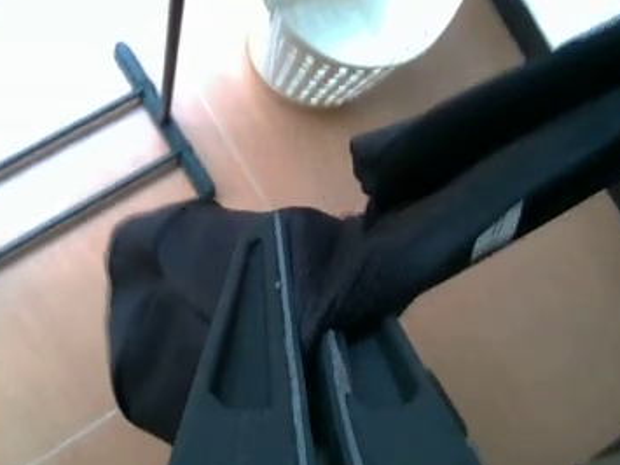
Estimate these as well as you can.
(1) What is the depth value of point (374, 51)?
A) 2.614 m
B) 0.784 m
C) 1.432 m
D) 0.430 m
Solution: C) 1.432 m
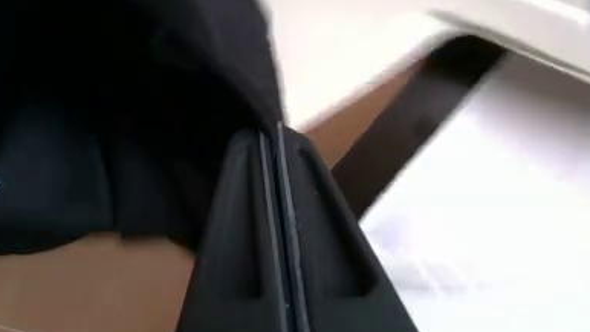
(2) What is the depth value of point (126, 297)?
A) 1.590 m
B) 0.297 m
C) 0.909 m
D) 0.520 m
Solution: D) 0.520 m
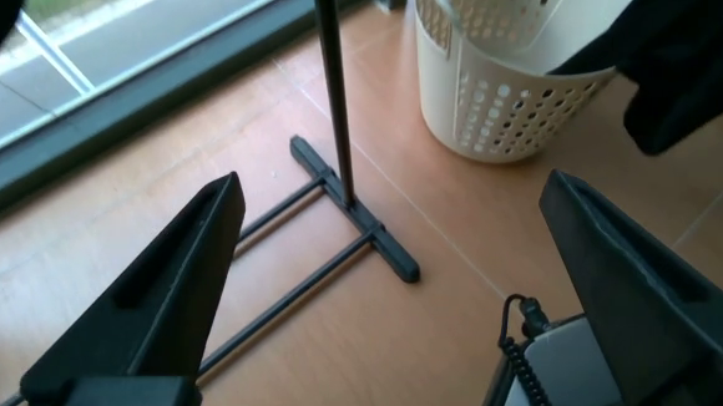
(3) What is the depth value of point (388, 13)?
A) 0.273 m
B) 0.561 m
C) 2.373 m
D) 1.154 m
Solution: D) 1.154 m
